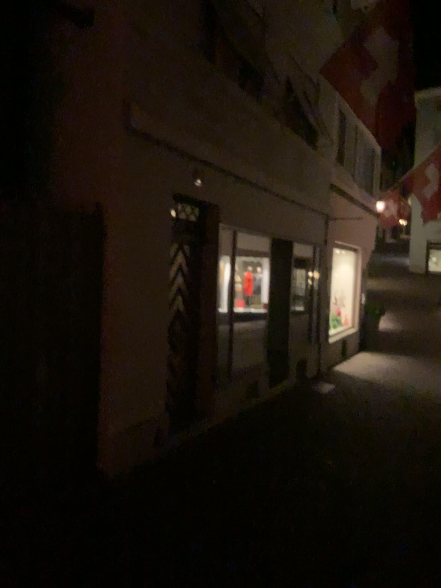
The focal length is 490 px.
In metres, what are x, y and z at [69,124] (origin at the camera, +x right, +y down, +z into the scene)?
(-1.24, -1.35, 4.07)

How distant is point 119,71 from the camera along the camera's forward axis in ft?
12.7

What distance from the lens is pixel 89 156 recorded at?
157 inches

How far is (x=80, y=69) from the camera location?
13.2 feet

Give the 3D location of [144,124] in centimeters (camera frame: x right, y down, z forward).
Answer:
(-62, -136, 412)

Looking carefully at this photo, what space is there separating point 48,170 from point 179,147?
1.19 metres

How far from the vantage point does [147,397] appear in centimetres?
445

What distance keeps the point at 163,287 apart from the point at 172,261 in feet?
0.93

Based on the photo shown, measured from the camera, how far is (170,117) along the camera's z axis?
175 inches

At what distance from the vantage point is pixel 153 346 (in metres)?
4.52

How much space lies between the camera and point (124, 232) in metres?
3.97

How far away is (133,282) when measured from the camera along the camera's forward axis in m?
4.13

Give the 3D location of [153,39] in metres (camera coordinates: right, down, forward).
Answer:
(-0.57, -2.15, 4.27)

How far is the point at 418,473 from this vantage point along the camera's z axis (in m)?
4.55
